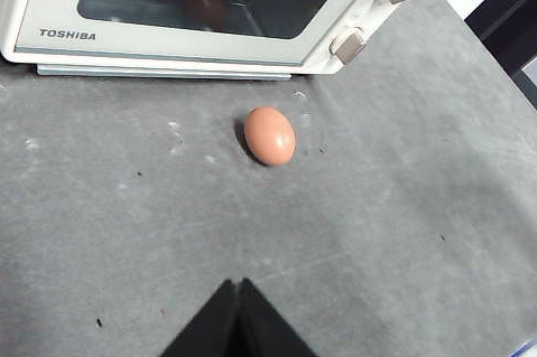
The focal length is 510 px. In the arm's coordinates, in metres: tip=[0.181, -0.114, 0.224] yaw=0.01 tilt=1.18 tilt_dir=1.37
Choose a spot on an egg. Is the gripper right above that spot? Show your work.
Egg: at (270, 135)
Where the gripper would land: below the image
Error right in the image ≈ 0.114 m
Error up in the image ≈ 0.279 m
Image right, in the arm's axes = (cos(yaw), sin(yaw)) = (cos(0.01), sin(0.01)) = (1.000, 0.010)
Image up, in the arm's axes = (-sin(yaw), cos(yaw)) = (-0.010, 1.000)
Move = error right * image right + error up * image up = 0.114 * (1.000, 0.010) + 0.279 * (-0.010, 1.000) = (0.111, 0.280) m
New position = tip + move = (0.181, -0.114) + (0.111, 0.280) = (0.292, 0.166) m
Distance to move = sqrt(0.111^2 + 0.280^2) = 0.301 m
Lined up (within 0.02 m)? 0.301 >= 0.02, so no
